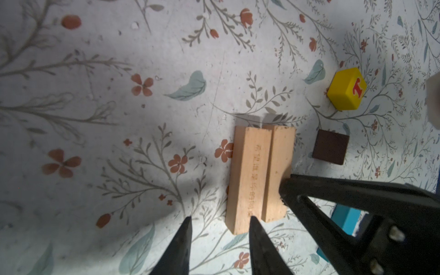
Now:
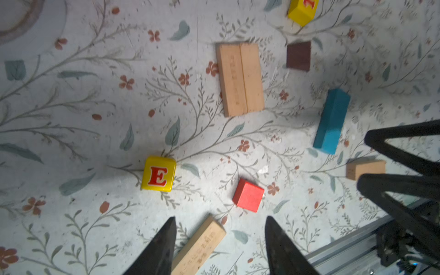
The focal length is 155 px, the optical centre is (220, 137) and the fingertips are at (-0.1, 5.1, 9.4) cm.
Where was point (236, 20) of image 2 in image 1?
[271, 87]
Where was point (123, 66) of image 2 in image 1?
[62, 132]
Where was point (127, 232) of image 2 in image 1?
out of view
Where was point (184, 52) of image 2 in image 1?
[189, 120]
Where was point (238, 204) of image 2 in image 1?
out of view
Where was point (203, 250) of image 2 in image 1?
out of view
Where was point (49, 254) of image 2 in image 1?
out of view
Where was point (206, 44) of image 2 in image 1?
[225, 113]
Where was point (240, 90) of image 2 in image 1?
[259, 196]
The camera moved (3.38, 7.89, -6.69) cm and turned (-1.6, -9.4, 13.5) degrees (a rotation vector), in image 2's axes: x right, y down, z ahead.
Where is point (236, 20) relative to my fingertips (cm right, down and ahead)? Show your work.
Match in image 1: (271, 87)
Lens distortion: small
Without the rotation = (271, 87) rotated by (1.6, 9.4, -13.5) degrees = (286, 64)
Shift in x = 286 - 236 = 50 px
Pixels from centre = 286 - 220 = 66 px
Depth = (focal length × move right - pixels from centre × move ahead) / shift = (155 × 3.38 - 66 × (-6.69)) / 50 = (523.9 - (-441.54)) / 50 = 965.44 / 50 = 19.3 cm
Right of the camera ≈ 2.1 cm
Down from the camera ≈ -13.7 cm
From the fingertips = (right, down, depth) - fingertips = (2.1, -13.7, 19.3) - (-0.1, 5.1, 9.4) = (2.2, -18.8, 9.9) cm
Would closing now pinch that exact spot? no
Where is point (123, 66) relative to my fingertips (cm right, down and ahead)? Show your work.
Match in image 1: (62, 132)
Lens distortion: small
Without the rotation = (62, 132) rotated by (1.6, 9.4, -13.5) degrees = (109, 158)
Shift in y = 158 - 66 = 92 px
Pixels from centre = 158 - 137 = 21 px
Depth = (focal length × move down - pixels from centre × move ahead) / shift = (155 × 7.89 - 21 × (-6.69)) / 92 = (1222.95 - (-140.49)) / 92 = 1363.44 / 92 = 14.8 cm
Right of the camera ≈ -9.3 cm
Down from the camera ≈ -6.4 cm
From the fingertips = (right, down, depth) - fingertips = (-9.3, -6.4, 14.8) - (-0.1, 5.1, 9.4) = (-9.2, -11.5, 5.4) cm
Would closing now pinch that exact spot? no
